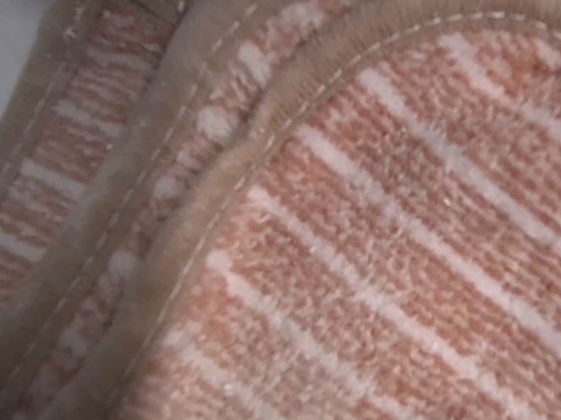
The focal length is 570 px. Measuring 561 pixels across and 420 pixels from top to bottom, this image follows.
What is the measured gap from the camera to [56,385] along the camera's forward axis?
0.110m

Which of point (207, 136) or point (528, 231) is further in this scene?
point (207, 136)

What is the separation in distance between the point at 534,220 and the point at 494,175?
10 millimetres

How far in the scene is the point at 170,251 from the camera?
0.104 meters

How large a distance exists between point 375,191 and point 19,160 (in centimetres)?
6.8

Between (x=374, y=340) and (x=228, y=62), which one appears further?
(x=228, y=62)

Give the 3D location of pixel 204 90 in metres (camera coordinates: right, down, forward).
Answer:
(-0.012, -0.019, 0.110)

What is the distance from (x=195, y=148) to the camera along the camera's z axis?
109 millimetres

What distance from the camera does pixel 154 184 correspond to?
0.363 feet

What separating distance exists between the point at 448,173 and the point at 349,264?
0.071ft

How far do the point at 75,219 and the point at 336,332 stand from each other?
5.2cm

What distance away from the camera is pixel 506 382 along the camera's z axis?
0.082 m

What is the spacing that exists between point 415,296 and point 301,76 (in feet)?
0.136

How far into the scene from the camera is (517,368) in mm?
82

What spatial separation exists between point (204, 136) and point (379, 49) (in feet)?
0.111

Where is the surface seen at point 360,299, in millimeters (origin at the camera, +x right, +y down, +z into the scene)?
(13, 14, 91)

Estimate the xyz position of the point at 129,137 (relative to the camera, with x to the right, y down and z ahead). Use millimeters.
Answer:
(-25, -12, 114)

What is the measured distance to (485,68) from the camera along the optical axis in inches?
3.81

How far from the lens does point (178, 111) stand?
0.364ft

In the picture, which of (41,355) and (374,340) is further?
(41,355)

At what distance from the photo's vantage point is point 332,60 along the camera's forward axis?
0.103m
